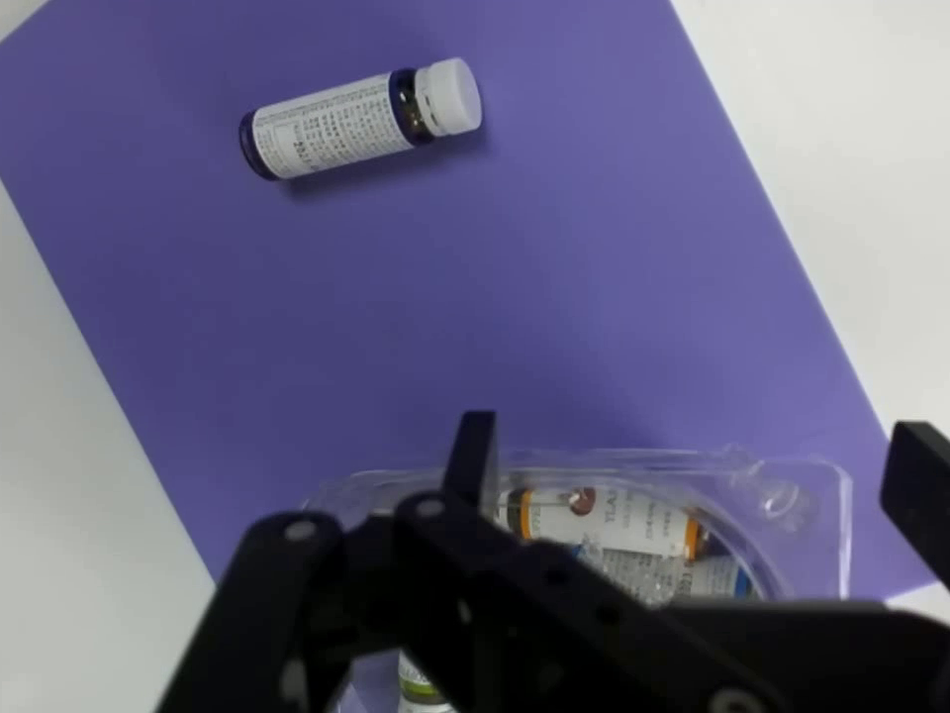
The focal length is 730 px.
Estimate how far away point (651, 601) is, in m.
0.230
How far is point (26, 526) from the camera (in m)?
0.327
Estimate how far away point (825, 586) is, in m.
0.232
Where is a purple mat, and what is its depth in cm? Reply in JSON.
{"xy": [518, 297], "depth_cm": 25.3}
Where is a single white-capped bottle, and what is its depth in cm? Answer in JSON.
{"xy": [337, 127], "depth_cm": 23.3}
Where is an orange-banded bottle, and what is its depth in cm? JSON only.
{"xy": [606, 520], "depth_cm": 23.1}
